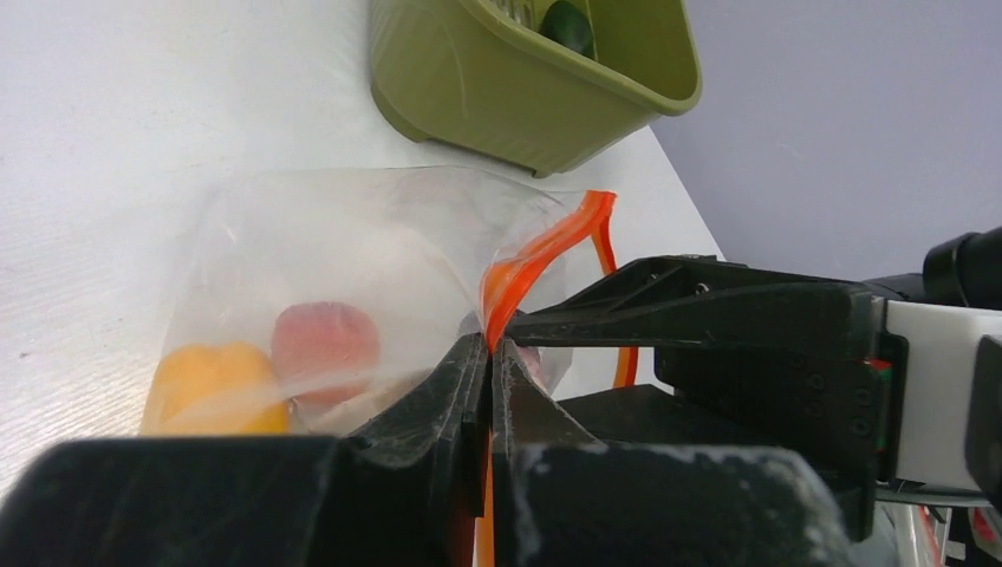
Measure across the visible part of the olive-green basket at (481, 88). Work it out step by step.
Real span: about 29.1 cm
Opposite edges: (371, 88), (701, 88)
Span in pixels = 701 - 371 = 330 px
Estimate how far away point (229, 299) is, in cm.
33.3
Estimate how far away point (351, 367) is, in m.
0.315
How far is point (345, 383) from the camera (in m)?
0.306
